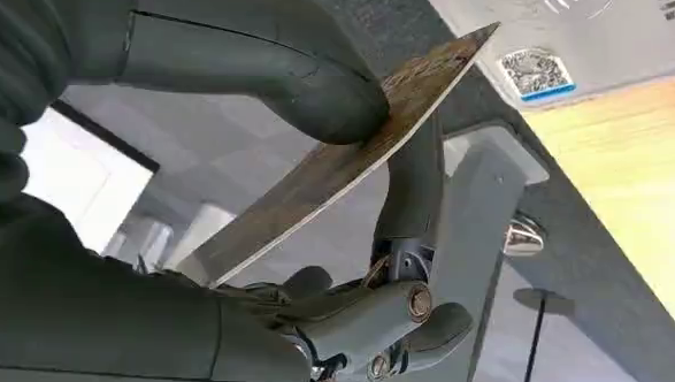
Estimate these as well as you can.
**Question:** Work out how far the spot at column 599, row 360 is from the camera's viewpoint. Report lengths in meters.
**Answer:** 2.73 m

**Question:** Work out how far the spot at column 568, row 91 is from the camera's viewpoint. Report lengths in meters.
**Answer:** 0.18 m

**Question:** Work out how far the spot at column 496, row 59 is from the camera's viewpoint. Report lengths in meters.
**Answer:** 0.18 m

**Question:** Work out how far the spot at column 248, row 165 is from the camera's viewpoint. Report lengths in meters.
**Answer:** 2.21 m

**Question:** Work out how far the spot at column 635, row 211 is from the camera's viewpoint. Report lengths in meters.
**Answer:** 0.28 m

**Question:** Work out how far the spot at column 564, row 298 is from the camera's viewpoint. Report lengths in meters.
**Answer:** 2.21 m

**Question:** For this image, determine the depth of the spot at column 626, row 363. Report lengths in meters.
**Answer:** 2.64 m

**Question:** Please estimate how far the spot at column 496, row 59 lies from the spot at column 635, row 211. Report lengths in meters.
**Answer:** 0.16 m

